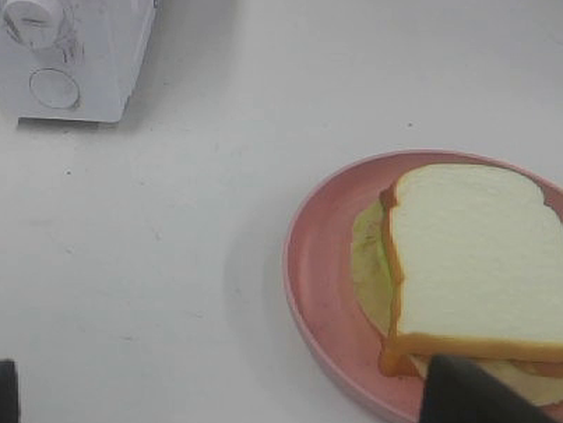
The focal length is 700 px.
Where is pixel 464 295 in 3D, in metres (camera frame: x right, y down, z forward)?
(0.098, 0.045, 0.387)

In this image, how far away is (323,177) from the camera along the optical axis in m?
0.520

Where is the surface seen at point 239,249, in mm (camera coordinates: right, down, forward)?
(-28, 25, 466)

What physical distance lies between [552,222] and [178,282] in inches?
8.96

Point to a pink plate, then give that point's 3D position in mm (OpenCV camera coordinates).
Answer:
[324, 270], at (27, 37, 447)

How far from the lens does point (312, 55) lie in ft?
2.060

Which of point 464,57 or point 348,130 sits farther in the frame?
point 464,57

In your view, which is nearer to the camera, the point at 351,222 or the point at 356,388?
the point at 356,388

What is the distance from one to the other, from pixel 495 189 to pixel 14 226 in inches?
12.43

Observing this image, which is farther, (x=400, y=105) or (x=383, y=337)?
(x=400, y=105)

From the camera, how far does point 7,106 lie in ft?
1.690

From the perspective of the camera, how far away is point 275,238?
0.475 metres

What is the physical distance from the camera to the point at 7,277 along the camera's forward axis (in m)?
0.438

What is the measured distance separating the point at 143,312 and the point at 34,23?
19.9 cm

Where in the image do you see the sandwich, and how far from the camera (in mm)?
(485,270), 398 mm

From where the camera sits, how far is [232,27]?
652 mm

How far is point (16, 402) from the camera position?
0.374 feet

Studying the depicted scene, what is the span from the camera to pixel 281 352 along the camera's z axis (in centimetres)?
41.4

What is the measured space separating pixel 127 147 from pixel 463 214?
9.98 inches
